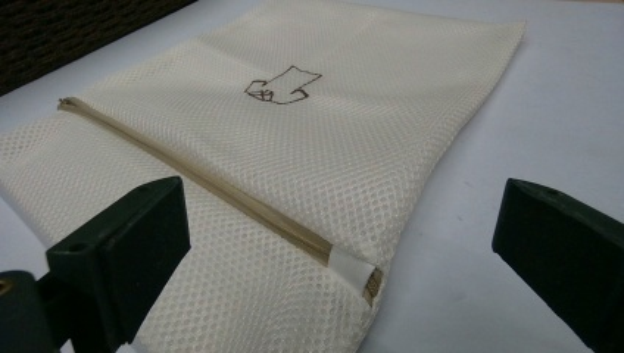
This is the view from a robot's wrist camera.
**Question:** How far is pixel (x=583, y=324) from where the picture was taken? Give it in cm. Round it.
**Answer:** 7 cm

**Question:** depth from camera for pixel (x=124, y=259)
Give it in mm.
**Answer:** 65 mm

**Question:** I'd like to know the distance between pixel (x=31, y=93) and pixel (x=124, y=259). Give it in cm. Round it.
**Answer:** 36 cm

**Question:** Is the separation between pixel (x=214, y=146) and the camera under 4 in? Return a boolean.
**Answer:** False

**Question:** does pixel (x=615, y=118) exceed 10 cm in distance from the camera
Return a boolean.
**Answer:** True

